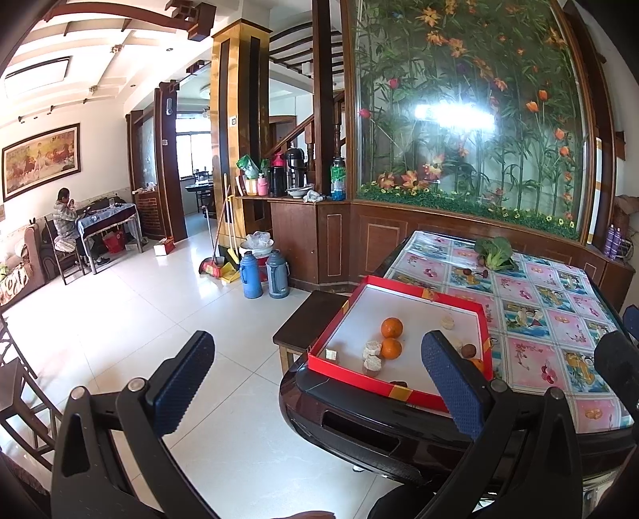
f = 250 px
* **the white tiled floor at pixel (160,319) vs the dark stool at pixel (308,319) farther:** the white tiled floor
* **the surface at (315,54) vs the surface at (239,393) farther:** the surface at (315,54)
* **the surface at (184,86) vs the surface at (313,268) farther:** the surface at (184,86)
